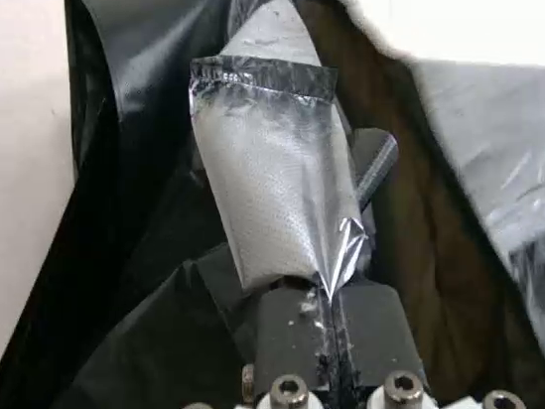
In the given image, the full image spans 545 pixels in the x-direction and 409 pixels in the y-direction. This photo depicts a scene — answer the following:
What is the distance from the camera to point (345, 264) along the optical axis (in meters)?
0.139

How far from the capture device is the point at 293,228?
14.2 centimetres

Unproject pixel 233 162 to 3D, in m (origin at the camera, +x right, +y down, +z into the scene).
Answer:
(-0.012, -0.010, 0.154)

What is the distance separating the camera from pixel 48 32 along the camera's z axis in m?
0.335

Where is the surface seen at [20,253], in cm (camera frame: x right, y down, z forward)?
(-17.7, 2.6, 34.1)

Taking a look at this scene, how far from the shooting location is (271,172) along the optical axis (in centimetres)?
15.1

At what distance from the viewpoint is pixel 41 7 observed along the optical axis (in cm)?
33.2

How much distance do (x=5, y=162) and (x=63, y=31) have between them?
0.255ft

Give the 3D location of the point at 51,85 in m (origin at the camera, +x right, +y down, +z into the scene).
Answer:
(-0.152, -0.061, 0.340)

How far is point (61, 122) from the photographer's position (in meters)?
0.344

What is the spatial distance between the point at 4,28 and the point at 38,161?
68mm

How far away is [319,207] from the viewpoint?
0.145 metres

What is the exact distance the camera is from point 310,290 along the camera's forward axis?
0.443 ft

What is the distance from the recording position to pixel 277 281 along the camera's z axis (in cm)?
14.0
